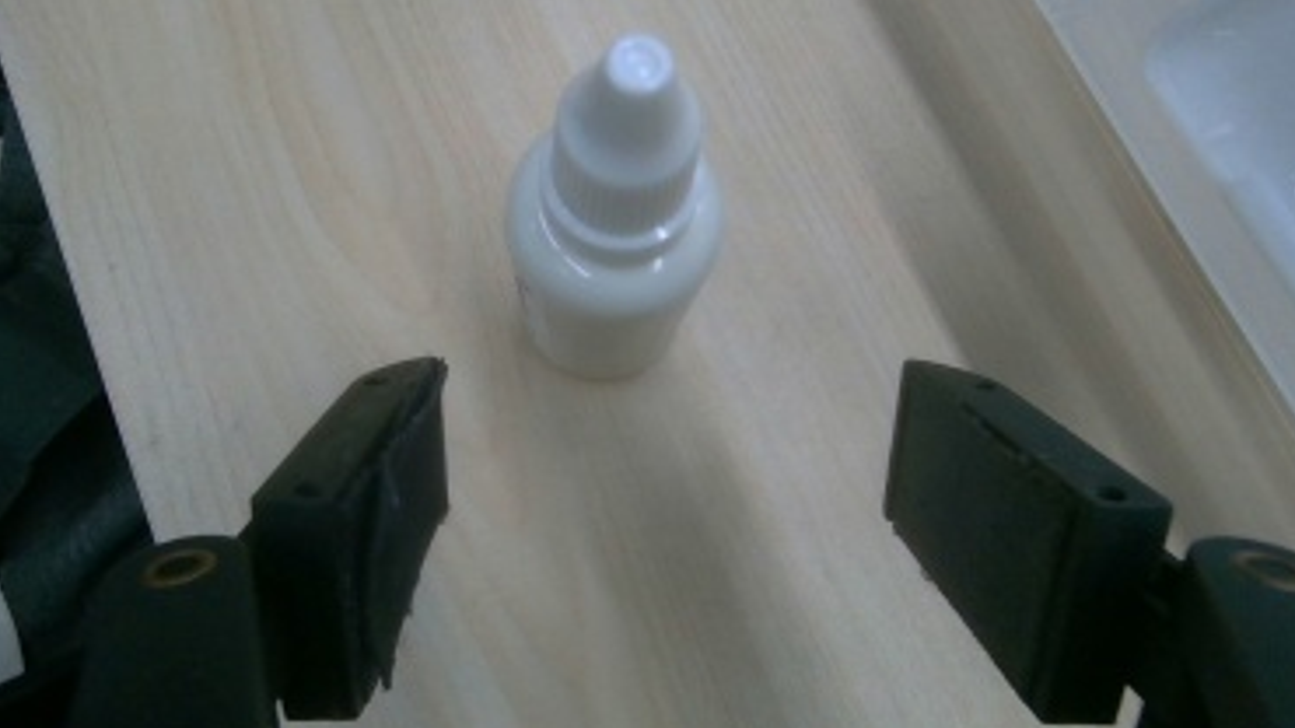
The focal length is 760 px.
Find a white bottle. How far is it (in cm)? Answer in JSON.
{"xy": [617, 197], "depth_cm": 8.5}
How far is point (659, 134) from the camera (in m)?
0.078
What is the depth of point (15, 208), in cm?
21.5
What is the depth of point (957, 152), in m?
0.162
